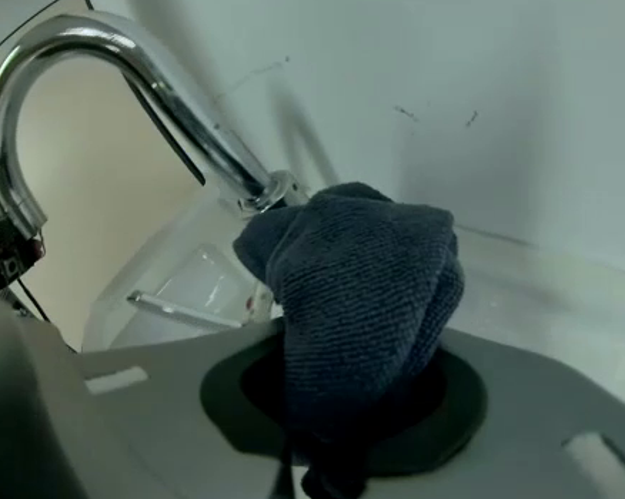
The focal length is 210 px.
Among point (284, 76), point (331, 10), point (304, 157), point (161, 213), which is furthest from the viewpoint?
point (161, 213)

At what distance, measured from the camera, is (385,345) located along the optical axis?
64 mm

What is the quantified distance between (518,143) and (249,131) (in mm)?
260

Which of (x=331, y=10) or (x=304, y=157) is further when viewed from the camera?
(x=304, y=157)

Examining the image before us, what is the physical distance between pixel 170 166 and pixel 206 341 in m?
0.880

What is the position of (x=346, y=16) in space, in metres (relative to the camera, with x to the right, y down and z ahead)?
(0.010, -0.101, 0.060)

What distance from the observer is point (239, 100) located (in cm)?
18.9

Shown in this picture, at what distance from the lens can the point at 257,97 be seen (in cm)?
16.3

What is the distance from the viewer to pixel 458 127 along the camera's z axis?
7.2cm

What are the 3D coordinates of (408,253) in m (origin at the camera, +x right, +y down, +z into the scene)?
(0.032, 0.002, 0.068)

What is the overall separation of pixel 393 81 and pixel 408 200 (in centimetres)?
8.2

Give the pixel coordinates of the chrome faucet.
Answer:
(87, 52)

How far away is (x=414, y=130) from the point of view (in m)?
0.090

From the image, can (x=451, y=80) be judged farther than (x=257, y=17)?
No

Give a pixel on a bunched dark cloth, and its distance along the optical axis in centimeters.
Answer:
[364, 280], 7.0 centimeters

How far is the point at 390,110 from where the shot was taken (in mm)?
89

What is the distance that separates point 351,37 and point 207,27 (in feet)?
0.515

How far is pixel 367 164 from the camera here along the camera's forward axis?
13.7cm

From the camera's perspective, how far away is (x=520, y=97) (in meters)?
0.043
